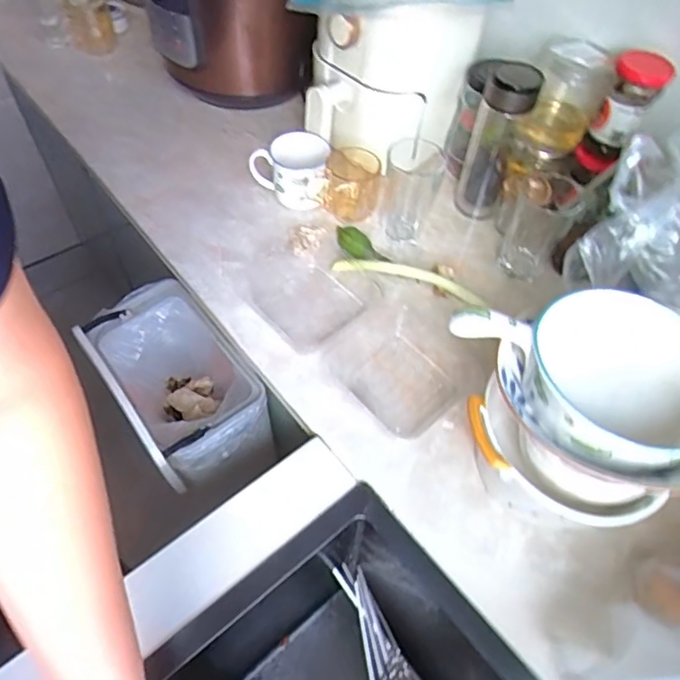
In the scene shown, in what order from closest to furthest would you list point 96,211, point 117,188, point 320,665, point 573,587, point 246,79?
point 573,587 < point 320,665 < point 117,188 < point 246,79 < point 96,211

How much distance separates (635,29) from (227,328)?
68.5 cm

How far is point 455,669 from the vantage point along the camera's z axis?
58.2 cm

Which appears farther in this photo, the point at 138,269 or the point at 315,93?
the point at 138,269

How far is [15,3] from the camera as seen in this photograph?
946 millimetres

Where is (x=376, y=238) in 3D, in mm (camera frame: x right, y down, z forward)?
(50, -140, 745)

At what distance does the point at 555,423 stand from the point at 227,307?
1.303ft

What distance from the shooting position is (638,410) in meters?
0.45

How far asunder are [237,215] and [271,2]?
0.31 meters

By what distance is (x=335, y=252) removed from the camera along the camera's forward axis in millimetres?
680

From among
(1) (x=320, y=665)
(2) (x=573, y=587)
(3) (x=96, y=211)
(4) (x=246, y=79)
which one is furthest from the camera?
(3) (x=96, y=211)

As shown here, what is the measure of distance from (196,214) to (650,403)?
0.59 meters

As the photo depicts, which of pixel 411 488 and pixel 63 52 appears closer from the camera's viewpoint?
pixel 411 488

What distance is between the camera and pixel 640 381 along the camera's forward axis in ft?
1.47

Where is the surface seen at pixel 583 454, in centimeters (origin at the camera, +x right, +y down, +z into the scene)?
(18.3, 8.6, 40.5)

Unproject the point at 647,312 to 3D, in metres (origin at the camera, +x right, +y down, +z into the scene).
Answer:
(0.259, -0.023, 0.455)

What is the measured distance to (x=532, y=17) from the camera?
786mm

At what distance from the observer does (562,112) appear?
27.60 inches

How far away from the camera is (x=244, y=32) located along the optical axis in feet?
2.69

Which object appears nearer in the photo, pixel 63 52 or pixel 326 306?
pixel 326 306

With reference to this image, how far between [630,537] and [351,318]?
1.182 ft

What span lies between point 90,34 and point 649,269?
35.70 inches

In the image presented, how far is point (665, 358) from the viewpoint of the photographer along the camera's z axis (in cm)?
44.3
